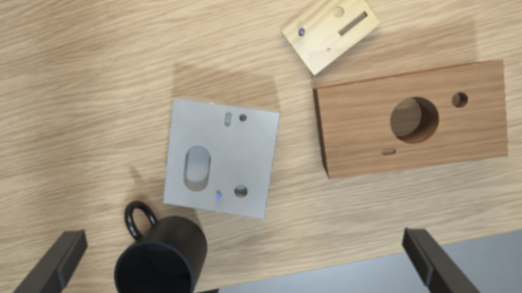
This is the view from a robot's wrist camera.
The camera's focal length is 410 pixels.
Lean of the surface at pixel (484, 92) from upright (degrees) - 90 deg
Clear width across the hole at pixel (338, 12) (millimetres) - 12 millimetres
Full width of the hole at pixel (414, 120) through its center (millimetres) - 46 millimetres
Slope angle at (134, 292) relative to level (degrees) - 89 deg
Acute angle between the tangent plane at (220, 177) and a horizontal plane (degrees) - 0 deg
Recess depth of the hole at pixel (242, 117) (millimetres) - 16 millimetres
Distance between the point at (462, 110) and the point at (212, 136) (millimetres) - 248 millimetres
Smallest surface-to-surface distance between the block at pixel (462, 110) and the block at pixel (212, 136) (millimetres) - 40 millimetres
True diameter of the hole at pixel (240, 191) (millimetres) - 15 millimetres
